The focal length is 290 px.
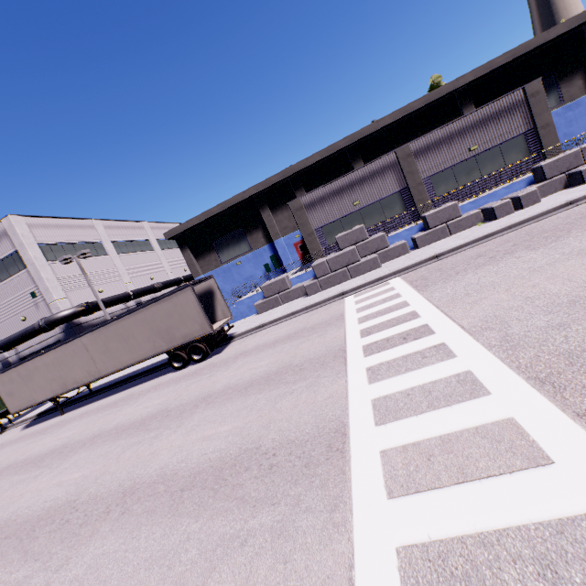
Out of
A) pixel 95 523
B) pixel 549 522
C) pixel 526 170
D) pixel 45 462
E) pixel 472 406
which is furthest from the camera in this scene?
pixel 526 170

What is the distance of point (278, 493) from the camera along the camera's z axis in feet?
14.6

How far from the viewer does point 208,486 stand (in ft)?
17.6

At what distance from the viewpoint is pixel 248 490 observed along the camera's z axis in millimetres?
4824

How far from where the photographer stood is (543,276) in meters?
7.67

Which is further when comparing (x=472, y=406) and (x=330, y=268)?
(x=330, y=268)

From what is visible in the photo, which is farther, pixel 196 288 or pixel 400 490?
pixel 196 288

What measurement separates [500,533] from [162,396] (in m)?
12.5

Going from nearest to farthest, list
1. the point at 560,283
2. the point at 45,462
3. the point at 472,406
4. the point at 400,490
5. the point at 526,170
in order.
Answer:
the point at 400,490 → the point at 472,406 → the point at 560,283 → the point at 45,462 → the point at 526,170

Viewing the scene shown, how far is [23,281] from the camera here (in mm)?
24547

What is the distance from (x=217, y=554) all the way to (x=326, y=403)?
10.4 ft

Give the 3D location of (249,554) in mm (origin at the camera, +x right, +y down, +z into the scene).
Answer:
(-552, 3316, 3717)

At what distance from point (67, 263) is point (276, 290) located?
17546 mm

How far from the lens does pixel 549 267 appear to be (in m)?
8.04

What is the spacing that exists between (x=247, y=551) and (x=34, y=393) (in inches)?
818

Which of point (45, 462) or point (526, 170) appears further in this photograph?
point (526, 170)

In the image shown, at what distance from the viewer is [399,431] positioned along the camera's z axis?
462 cm

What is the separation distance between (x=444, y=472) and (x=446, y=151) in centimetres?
2122

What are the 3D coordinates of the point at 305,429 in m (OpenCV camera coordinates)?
(0.24, 2.68, 5.75)

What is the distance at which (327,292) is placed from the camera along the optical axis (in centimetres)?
1761

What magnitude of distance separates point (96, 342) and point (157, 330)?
3926 millimetres

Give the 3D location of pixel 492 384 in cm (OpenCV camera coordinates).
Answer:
(322, 147, 474)

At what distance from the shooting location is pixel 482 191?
59.6 feet
